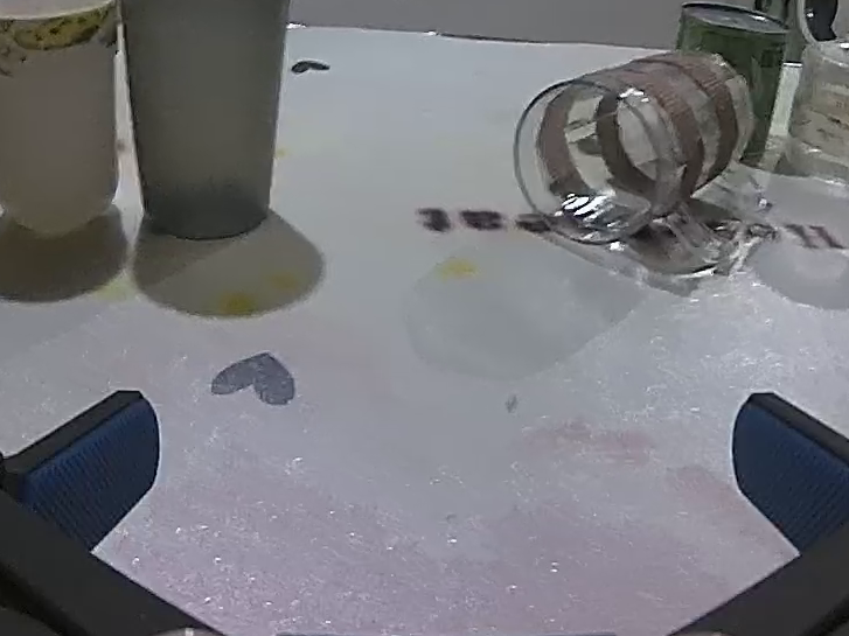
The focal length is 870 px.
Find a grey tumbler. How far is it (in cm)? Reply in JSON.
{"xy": [203, 27], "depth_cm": 32.2}
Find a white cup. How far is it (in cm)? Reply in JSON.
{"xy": [48, 37], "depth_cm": 30.7}
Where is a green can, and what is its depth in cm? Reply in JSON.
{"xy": [736, 33], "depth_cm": 48.0}
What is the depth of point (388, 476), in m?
0.24
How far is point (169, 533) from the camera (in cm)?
21.1
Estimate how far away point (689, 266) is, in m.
0.38
